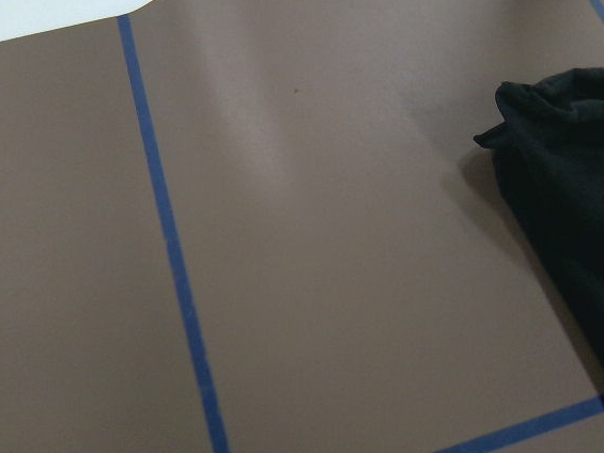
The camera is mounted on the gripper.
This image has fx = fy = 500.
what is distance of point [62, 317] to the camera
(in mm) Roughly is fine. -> 335
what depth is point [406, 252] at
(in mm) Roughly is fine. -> 345
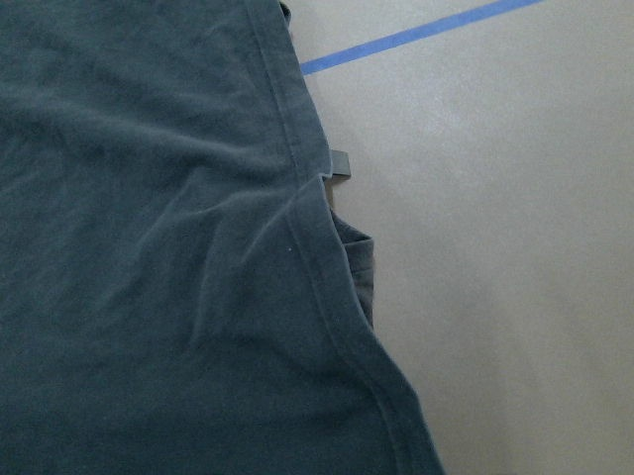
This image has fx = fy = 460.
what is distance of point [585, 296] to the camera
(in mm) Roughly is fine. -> 222
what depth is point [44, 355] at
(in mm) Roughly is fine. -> 259
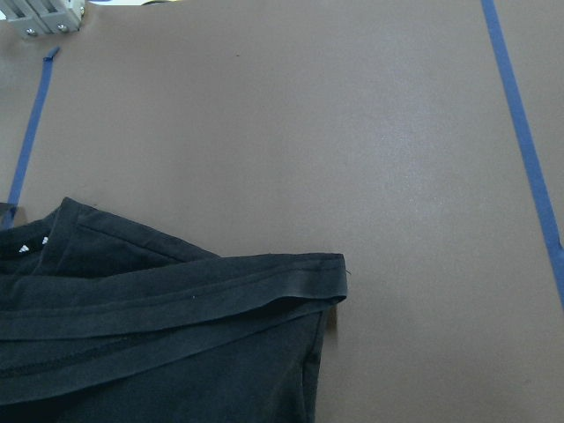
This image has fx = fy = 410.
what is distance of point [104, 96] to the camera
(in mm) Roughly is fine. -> 364
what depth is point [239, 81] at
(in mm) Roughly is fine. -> 350
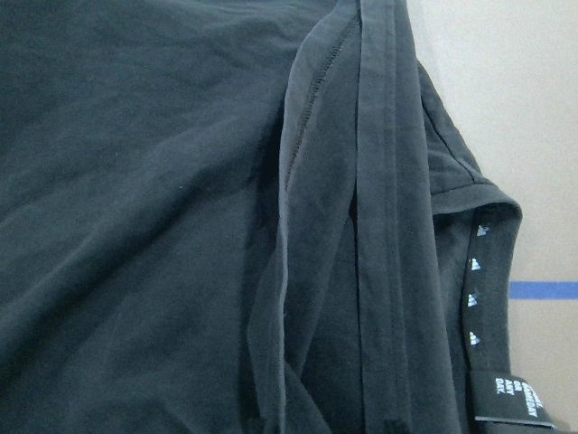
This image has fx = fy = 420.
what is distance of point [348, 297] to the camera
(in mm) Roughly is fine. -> 209
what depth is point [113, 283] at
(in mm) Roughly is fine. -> 208
